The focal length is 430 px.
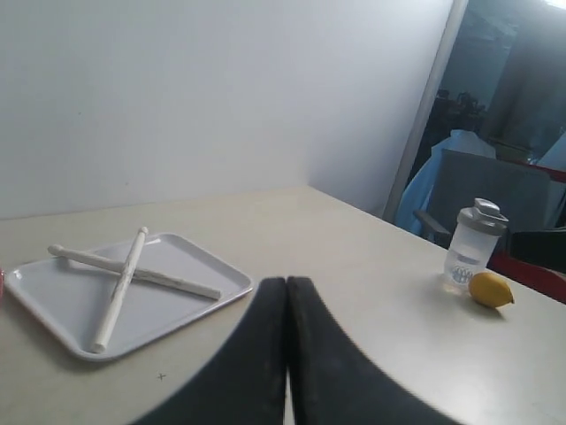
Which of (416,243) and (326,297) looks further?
(416,243)

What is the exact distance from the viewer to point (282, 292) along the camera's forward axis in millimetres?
104

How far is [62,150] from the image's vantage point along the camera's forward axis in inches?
26.05

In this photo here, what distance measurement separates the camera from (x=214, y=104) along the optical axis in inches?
33.06

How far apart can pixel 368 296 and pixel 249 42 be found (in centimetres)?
52.1

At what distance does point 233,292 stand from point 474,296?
412mm

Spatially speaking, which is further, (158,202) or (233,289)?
(158,202)

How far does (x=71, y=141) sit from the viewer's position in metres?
0.666

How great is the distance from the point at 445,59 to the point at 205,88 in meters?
0.927

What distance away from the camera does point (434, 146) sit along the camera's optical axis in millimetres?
1832

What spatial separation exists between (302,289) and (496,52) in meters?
1.920

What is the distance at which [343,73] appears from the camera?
3.630ft

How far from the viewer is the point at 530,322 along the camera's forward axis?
70.2cm

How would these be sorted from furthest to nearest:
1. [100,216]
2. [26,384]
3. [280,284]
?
[100,216] > [26,384] > [280,284]

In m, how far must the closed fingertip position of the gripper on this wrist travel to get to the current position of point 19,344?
0.403

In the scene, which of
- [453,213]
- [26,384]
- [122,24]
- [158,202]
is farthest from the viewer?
[453,213]

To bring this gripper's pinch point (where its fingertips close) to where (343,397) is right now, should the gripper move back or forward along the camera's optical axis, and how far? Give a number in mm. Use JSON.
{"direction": "back", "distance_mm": 55}

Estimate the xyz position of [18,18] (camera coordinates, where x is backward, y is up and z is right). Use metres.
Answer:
(-0.556, 0.221, -0.333)

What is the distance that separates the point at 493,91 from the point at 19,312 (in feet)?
6.064

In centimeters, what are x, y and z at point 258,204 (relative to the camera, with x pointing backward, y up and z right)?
(-94.4, -2.6, -4.9)

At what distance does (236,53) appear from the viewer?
2.731 feet

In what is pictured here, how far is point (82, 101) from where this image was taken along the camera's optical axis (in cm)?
65.5

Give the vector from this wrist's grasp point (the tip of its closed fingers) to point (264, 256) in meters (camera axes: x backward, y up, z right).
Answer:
(-0.592, -0.072, -0.029)

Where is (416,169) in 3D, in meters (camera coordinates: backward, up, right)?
(-1.879, 0.100, 0.580)

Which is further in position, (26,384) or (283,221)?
(283,221)

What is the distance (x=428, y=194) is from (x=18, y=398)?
1619 mm

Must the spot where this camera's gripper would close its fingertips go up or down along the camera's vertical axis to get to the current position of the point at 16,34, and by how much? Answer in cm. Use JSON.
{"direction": "up", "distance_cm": 23.4}
